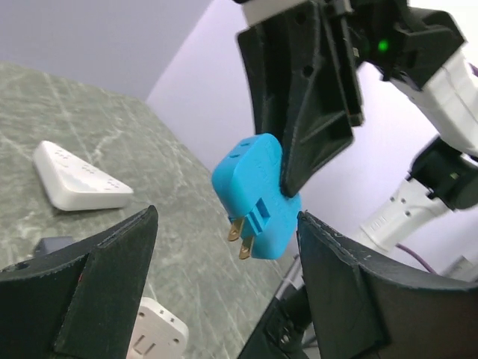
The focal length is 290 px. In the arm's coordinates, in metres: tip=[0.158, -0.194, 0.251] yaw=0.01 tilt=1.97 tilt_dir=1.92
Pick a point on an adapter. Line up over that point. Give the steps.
Adapter: pixel (258, 197)
Spot straight below the gripper: (226, 216)
Error right in the picture ≈ 0.010 m
Error up in the picture ≈ 0.012 m
Picture right, in the arm's axes = (cos(yaw), sin(yaw)) = (cos(0.01), sin(0.01)) = (1.000, 0.010)
Picture up, in the arm's axes = (-sin(yaw), cos(yaw)) = (-0.010, 1.000)
Move = error right × picture right + error up × picture up = 0.010 × (1.000, 0.010) + 0.012 × (-0.010, 1.000) = (0.010, 0.012) m
New position = tip + move = (0.158, -0.194) + (0.010, 0.012) = (0.168, -0.182) m
Length of the move = √(0.010² + 0.012²) = 0.016 m
Lined up before the move (within 0.02 m)? 0.016 < 0.02, so yes
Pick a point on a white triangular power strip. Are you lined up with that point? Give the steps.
White triangular power strip: pixel (78, 177)
Spot straight below the gripper: (226, 216)
Error right in the picture ≈ -0.128 m
Error up in the picture ≈ 0.246 m
Picture right, in the arm's axes = (cos(yaw), sin(yaw)) = (cos(0.01), sin(0.01)) = (1.000, 0.010)
Picture up, in the arm's axes = (-sin(yaw), cos(yaw)) = (-0.010, 1.000)
Move = error right × picture right + error up × picture up = -0.128 × (1.000, 0.010) + 0.246 × (-0.010, 1.000) = (-0.130, 0.245) m
New position = tip + move = (0.158, -0.194) + (-0.130, 0.245) = (0.028, 0.051) m
Length of the move = √((-0.130)² + 0.245²) = 0.277 m
Lined up (within 0.02 m)? 0.277 ≥ 0.02, so no
